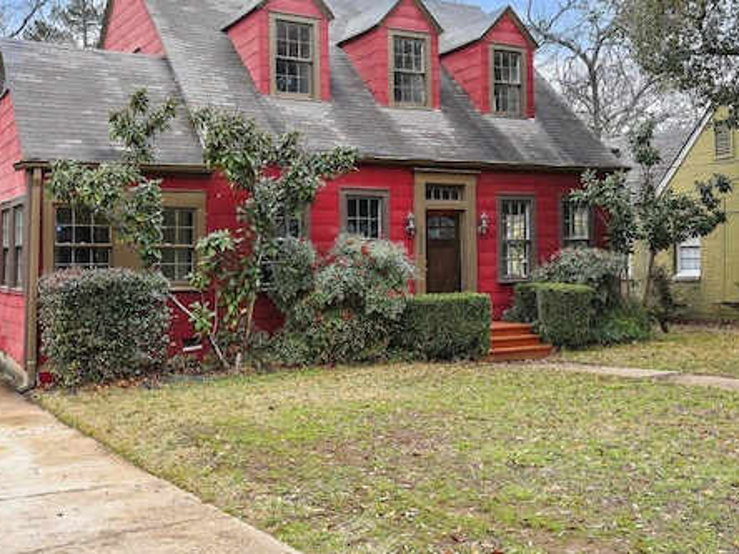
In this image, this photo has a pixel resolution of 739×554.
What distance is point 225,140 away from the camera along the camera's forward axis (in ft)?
36.4

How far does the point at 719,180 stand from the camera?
16307 millimetres

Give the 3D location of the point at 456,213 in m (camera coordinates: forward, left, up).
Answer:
(15.11, -1.63, 1.19)

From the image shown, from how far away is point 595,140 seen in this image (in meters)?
17.1

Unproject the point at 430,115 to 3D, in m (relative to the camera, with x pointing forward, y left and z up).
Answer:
(15.57, -1.17, 3.13)

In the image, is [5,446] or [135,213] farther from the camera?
[135,213]

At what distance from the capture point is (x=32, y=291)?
1081 centimetres

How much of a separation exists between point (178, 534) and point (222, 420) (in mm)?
3286

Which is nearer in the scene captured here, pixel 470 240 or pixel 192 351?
pixel 192 351

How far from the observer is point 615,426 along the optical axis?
750 cm

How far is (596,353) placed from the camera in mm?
13657

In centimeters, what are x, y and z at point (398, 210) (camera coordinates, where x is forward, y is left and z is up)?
(1423, -51, 118)

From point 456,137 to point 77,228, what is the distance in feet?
23.8

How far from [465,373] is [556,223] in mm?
5806

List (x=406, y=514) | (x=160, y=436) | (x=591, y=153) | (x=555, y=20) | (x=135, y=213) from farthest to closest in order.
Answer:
(x=555, y=20), (x=591, y=153), (x=135, y=213), (x=160, y=436), (x=406, y=514)

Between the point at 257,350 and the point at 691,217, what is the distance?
30.2 feet

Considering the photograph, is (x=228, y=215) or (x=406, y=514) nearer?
(x=406, y=514)

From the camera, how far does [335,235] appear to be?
13.7 meters

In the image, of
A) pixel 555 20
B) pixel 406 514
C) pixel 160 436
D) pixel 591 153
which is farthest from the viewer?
pixel 555 20

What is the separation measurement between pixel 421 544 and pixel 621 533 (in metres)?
1.14

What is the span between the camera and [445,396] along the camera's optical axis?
30.4 ft

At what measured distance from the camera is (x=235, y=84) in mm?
13953

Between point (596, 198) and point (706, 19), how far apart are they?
16.2 ft
